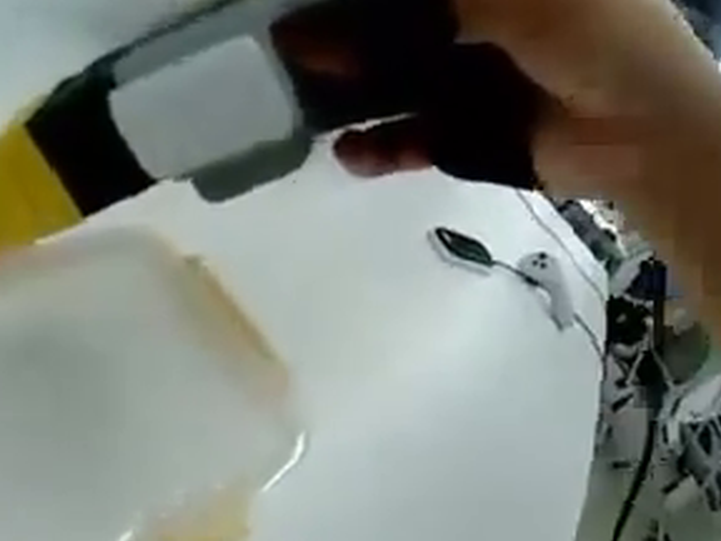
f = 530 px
Q: I'm wondering how far the spot at pixel (547, 452) is from the spot at pixel (43, 176). Measure in centimetres. Use a full sentence.
A: Taking depth into account, the spot at pixel (43, 176) and the spot at pixel (547, 452) are 46.8 cm apart.
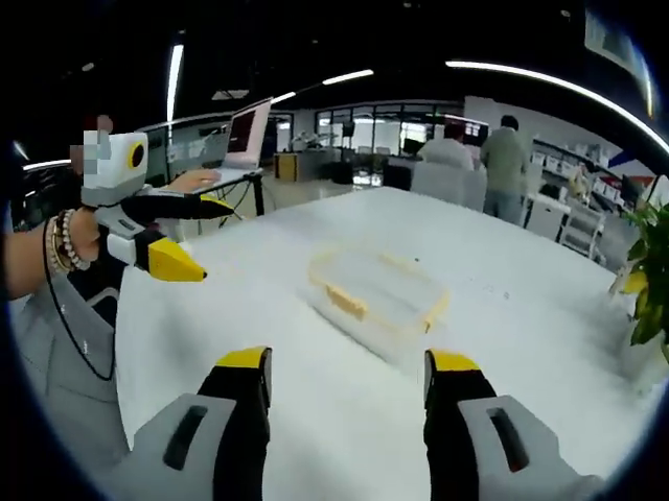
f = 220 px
Q: I'm wondering how far the container at (378, 295) is from the spot at pixel (372, 161). Measure in centimetres. Use a full sentence.
A: Taking depth into account, the spot at pixel (372, 161) and the container at (378, 295) are 517.9 cm apart.
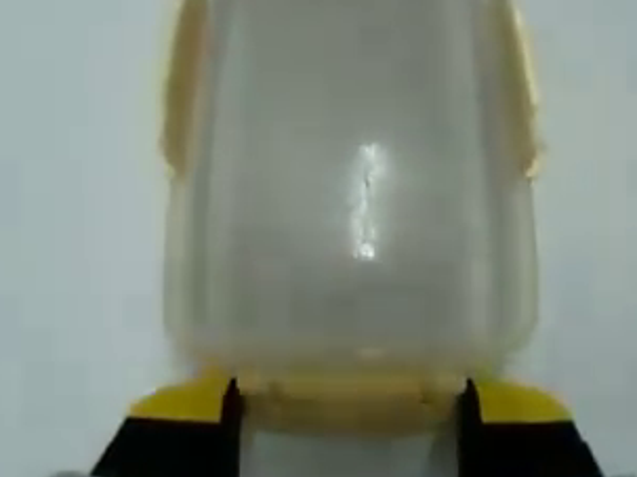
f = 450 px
Q: I'm wondering how far the spot at pixel (280, 95) is from the spot at pixel (350, 316). Measure in centimetres. Use a full sentence.
A: Taking depth into account, the spot at pixel (350, 316) and the spot at pixel (280, 95) are 7.3 cm apart.
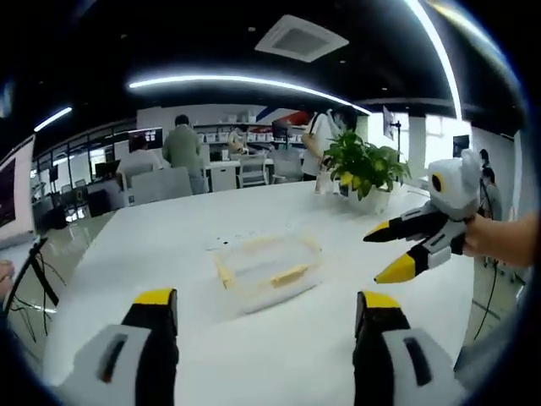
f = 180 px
Q: I'm wondering how far the potted plant at (365, 169) is from the white table at (169, 245). Measure in centimetres. Use a full sentence.
A: Taking depth into account, the white table at (169, 245) and the potted plant at (365, 169) are 72.3 cm apart.
